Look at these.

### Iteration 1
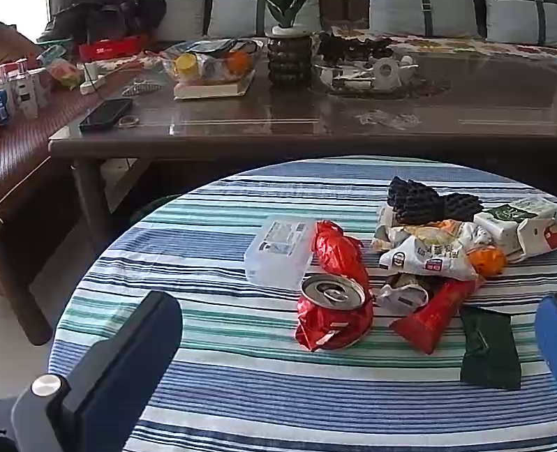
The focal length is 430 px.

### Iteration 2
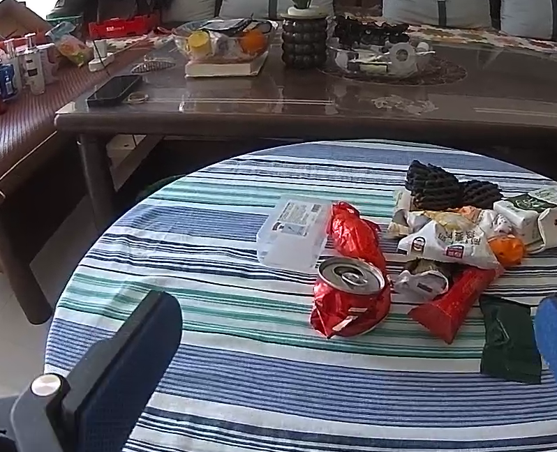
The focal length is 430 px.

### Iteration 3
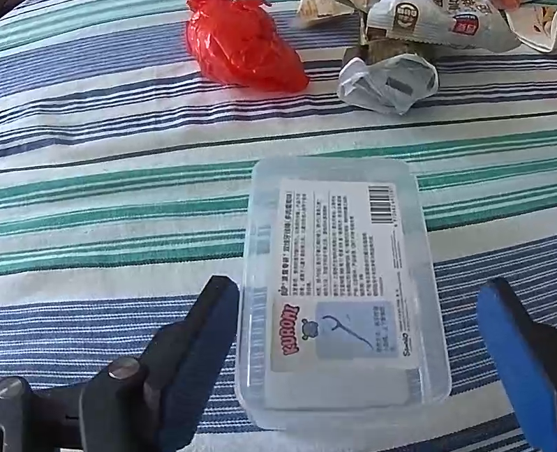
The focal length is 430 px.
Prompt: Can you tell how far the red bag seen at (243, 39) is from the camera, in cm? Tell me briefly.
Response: Approximately 19.8 cm.

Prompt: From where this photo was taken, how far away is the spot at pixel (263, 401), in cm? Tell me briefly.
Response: Maybe 10.6 cm.

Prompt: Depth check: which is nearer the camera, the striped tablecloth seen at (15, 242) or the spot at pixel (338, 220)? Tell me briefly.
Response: Going with the spot at pixel (338, 220).

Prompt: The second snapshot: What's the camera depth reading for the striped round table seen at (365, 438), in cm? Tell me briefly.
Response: I'd estimate 26.9 cm.

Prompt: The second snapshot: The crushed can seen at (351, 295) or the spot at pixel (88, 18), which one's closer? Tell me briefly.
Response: Going with the crushed can seen at (351, 295).

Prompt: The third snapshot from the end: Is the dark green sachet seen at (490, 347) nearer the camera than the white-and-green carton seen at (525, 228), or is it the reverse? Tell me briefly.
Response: The nearer one is the dark green sachet.

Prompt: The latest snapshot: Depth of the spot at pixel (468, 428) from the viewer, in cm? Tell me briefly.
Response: 12.2 cm, roughly.

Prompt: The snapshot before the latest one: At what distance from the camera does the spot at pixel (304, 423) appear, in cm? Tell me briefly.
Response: Around 28.1 cm.

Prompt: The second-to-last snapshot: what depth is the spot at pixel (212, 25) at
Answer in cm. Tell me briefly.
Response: Estimated at 86.6 cm.

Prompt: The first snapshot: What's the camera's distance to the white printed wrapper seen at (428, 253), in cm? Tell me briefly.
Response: Its depth is about 39.4 cm.

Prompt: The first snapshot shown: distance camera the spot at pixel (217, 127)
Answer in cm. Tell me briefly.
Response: Roughly 75.1 cm.

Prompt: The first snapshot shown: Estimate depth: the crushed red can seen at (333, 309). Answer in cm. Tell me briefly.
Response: It's 33.4 cm away.

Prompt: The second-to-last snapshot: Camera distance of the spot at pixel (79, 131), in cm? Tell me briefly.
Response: About 73.9 cm from the camera.

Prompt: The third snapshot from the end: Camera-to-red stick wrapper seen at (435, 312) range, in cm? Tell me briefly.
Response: 35.0 cm or so.

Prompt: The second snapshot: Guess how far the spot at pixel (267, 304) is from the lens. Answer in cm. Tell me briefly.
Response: The camera is 38.4 cm from the spot at pixel (267, 304).

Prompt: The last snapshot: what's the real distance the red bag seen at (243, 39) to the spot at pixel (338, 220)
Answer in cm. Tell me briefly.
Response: Close to 11.9 cm.

